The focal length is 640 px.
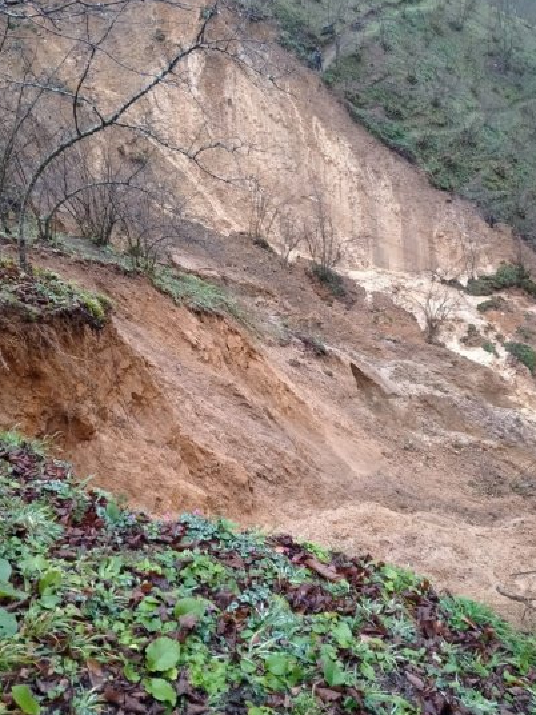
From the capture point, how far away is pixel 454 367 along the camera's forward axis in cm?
1517

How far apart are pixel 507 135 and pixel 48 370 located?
28.6 metres

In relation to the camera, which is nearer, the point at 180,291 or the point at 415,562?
the point at 415,562

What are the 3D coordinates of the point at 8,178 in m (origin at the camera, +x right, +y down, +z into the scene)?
(-3.71, -2.57, 9.21)

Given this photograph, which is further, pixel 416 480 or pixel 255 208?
pixel 255 208

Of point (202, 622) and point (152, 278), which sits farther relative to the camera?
point (152, 278)

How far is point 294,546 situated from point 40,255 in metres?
5.79

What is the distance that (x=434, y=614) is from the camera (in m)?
4.12

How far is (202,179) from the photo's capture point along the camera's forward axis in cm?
2086

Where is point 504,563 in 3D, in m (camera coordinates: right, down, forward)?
(2.28, 1.99, 6.18)

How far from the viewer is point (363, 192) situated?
79.7ft

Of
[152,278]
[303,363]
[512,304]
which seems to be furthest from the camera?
[512,304]

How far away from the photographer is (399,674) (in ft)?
10.9

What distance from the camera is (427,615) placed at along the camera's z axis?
4046 mm

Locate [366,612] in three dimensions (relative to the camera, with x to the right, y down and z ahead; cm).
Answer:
(58, 151, 379)

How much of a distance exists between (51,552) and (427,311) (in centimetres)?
1642

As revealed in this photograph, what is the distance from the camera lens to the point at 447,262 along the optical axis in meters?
22.8

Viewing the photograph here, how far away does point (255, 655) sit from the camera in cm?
296

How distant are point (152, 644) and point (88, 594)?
0.44 m

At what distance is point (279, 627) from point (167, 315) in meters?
6.81

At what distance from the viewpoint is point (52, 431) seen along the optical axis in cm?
584

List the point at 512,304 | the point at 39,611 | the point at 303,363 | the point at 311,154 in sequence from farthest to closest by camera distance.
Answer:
1. the point at 311,154
2. the point at 512,304
3. the point at 303,363
4. the point at 39,611

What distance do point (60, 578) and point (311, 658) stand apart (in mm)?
1248
